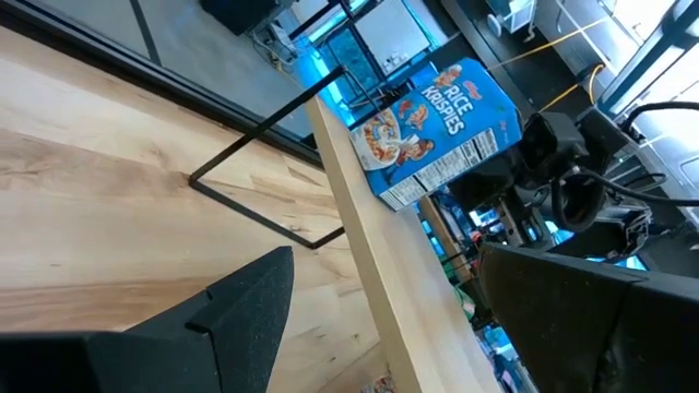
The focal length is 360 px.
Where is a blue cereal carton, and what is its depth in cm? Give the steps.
Pixel: (450, 126)
Edge pixels: (365, 173), (504, 93)
Size in the image = √((504 − 365)² + (173 − 93)²) = 160 px
Actual size ≈ 11.6 cm
Depth = focal length × actual size ÷ size in the image = 360 × 11.6 ÷ 160 = 26.1 cm
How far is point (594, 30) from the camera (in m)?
2.796
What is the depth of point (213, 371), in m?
0.060
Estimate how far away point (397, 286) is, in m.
0.212
